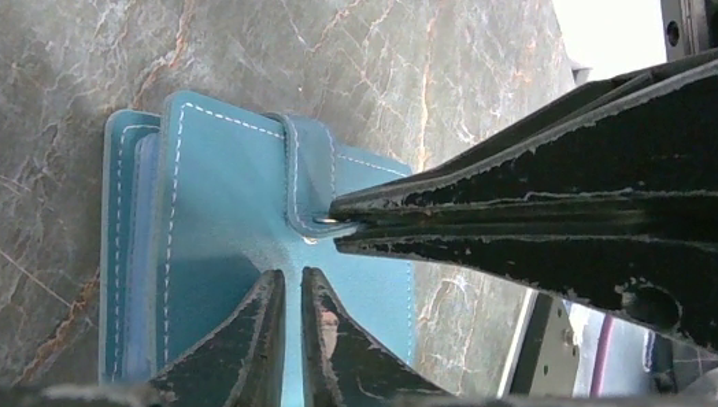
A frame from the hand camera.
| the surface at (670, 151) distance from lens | 9.6 cm |
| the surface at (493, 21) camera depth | 32.2 cm |
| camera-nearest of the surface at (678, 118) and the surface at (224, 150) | The surface at (678, 118) |
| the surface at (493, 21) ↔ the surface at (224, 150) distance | 23.0 cm |
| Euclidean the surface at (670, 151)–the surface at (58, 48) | 11.5 cm |
